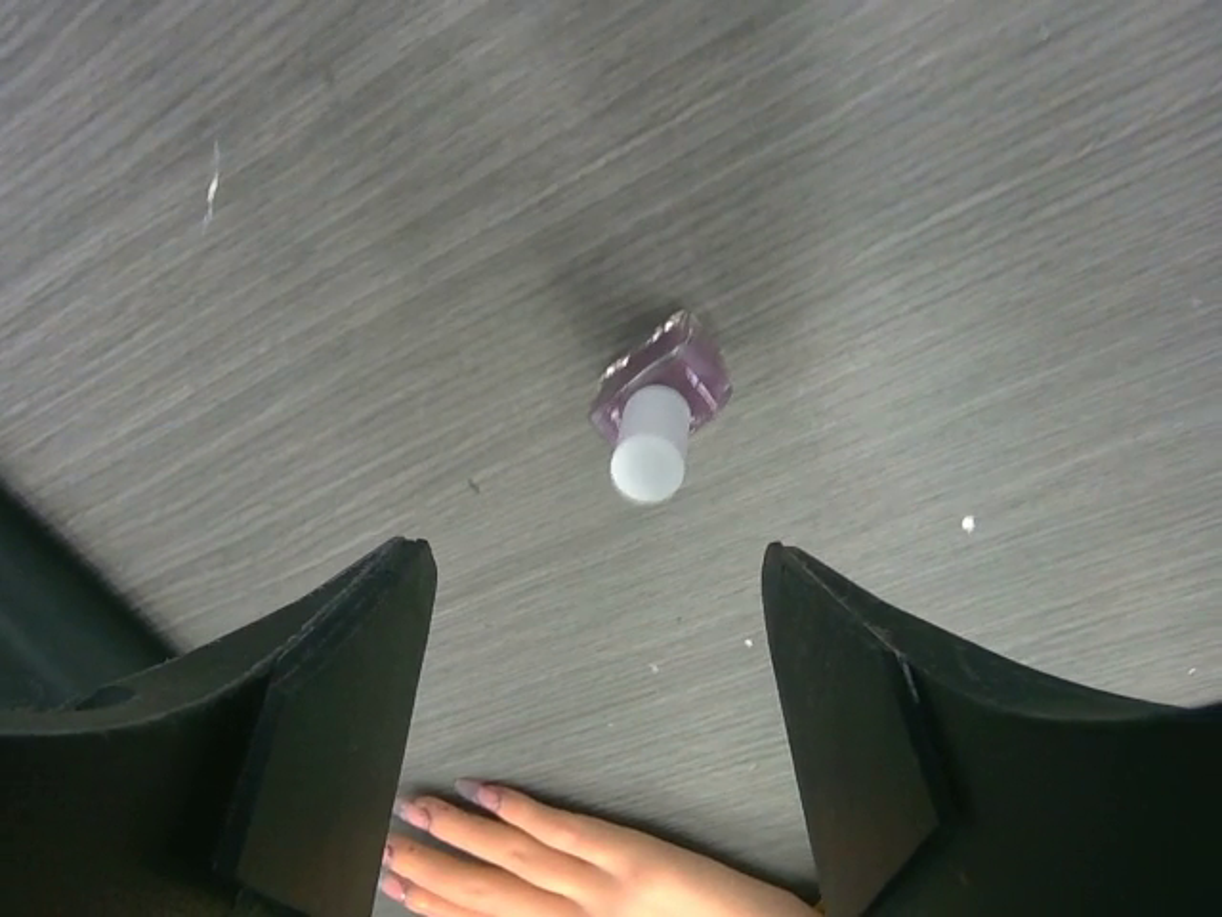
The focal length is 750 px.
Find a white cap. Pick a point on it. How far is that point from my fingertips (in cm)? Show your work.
Where the fingertips would meet: at (595, 554), depth ≈ 14.9 cm
White cap: at (652, 453), depth ≈ 15.4 cm
Forward = object depth - fingertip depth = 15.4 - 14.9 = 0.5 cm
Right of the fingertips ≈ 1.1 cm
Down from the fingertips ≈ -2.0 cm
Straight-line distance = √(forward² + right² + down²) = √(0.5² + 1.1² + (-2.0)²) = 2.3 cm
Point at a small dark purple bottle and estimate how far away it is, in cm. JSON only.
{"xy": [663, 390], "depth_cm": 17.5}
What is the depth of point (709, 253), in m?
0.20
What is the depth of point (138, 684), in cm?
7.8
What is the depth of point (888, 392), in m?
0.21
